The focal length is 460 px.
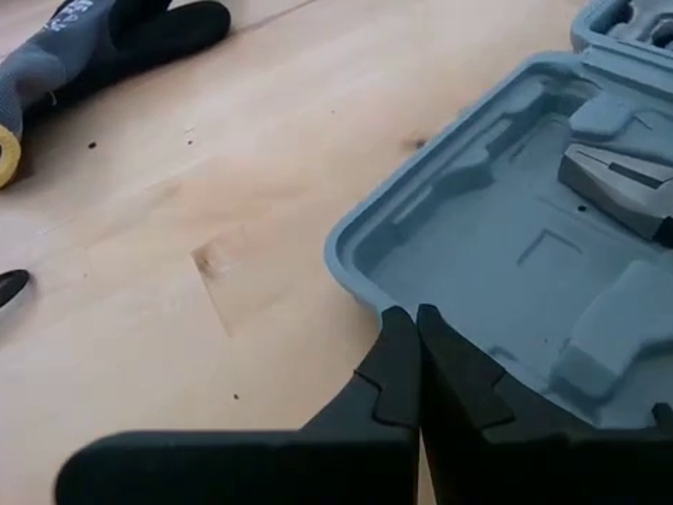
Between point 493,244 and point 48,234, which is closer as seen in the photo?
point 493,244

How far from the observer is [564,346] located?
0.400 feet

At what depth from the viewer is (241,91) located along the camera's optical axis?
23.0 cm

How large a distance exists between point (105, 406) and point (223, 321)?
43 mm

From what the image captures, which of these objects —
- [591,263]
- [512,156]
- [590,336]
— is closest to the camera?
[590,336]

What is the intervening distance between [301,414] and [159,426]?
0.04 meters

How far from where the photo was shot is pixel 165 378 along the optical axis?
0.486ft

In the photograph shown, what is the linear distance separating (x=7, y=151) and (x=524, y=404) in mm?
226

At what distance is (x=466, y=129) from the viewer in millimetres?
163

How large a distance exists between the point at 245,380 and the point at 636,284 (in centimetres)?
11.8

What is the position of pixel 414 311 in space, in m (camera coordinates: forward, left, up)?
(0.140, -0.024, -0.018)

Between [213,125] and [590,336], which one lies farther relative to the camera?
[213,125]

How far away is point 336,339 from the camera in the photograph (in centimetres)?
14.4

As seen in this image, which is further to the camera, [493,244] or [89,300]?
[89,300]

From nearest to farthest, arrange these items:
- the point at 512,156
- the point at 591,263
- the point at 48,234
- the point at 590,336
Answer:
the point at 590,336, the point at 591,263, the point at 512,156, the point at 48,234

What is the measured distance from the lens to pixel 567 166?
152mm

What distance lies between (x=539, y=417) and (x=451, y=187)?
110 millimetres

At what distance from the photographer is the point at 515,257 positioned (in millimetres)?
144

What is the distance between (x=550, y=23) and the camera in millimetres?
214

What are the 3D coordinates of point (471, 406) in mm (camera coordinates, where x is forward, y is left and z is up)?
(63, -19, -22)

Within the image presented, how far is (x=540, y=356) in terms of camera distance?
0.410 feet

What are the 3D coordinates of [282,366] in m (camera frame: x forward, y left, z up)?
(0.142, 0.016, -0.035)

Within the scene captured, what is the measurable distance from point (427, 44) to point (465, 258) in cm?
12.8
